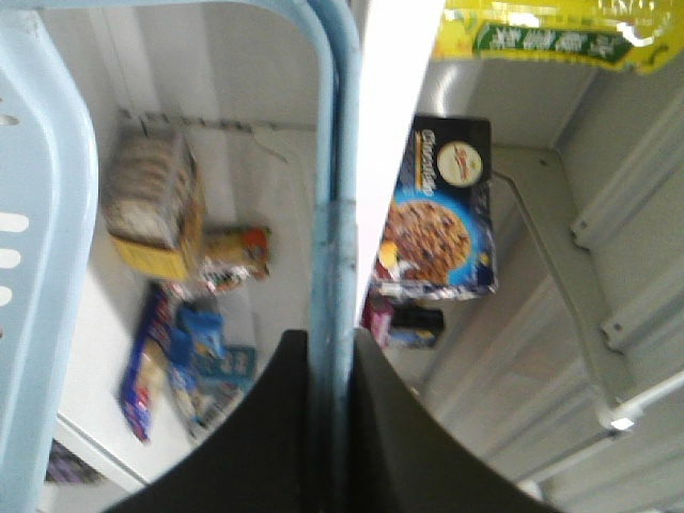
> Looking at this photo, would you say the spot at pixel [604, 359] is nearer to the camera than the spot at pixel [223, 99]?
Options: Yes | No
Yes
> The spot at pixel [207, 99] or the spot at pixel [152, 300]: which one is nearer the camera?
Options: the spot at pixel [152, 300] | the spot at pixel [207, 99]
the spot at pixel [207, 99]
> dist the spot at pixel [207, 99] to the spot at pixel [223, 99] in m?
0.020m
